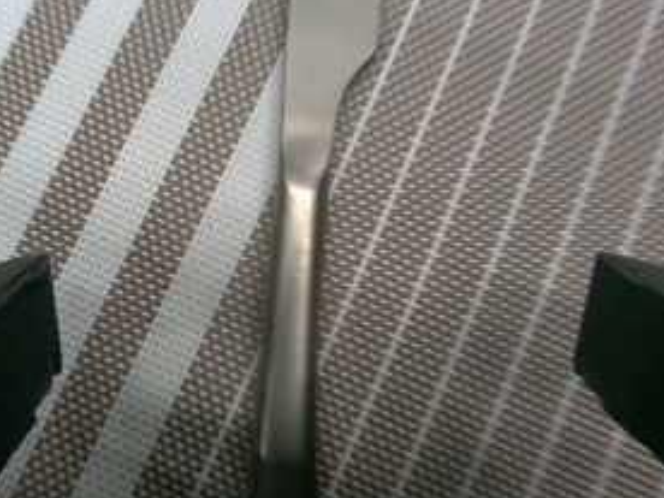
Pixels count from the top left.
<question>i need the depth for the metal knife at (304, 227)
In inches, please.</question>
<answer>4.4 inches</answer>
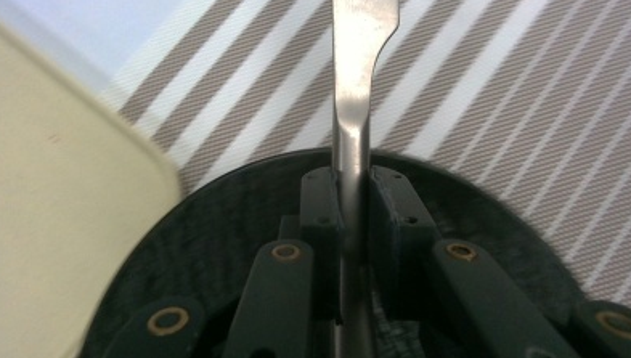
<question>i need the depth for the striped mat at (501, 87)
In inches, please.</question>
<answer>6.6 inches</answer>
